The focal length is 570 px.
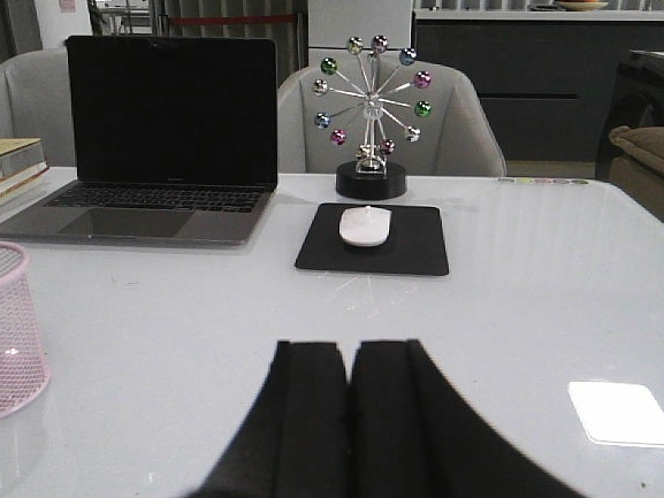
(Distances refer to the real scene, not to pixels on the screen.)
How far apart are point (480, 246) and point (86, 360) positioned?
1.387ft

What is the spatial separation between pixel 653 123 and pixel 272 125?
1438 millimetres

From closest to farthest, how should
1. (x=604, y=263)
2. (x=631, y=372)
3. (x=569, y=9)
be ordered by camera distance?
1. (x=631, y=372)
2. (x=604, y=263)
3. (x=569, y=9)

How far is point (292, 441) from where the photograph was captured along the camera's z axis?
8.6 centimetres

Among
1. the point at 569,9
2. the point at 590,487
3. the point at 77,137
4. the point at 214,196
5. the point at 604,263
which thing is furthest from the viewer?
the point at 569,9

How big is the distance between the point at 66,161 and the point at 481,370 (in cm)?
106.9

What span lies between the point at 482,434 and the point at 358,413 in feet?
0.069

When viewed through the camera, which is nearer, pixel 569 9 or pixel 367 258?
pixel 367 258

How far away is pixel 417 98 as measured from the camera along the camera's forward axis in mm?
991

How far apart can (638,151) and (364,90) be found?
2.739ft

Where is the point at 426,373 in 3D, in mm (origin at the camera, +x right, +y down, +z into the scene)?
(17, 23, 104)

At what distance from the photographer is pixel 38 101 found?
46.49 inches

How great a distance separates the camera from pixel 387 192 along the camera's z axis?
798 mm

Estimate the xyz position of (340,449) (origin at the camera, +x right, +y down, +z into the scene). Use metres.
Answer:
(0.001, 0.029, 0.085)

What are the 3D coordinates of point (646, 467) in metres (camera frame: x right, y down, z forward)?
(0.192, 0.133, 0.351)

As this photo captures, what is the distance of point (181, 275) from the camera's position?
1.914 ft

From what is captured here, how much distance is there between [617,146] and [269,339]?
1439mm

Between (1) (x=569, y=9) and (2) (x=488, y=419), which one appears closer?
(2) (x=488, y=419)

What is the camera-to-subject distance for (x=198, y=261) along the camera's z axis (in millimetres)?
614

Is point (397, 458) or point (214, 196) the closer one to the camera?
point (397, 458)

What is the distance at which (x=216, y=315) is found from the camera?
0.515 metres

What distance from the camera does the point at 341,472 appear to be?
80 mm

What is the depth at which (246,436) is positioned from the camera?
0.088 meters
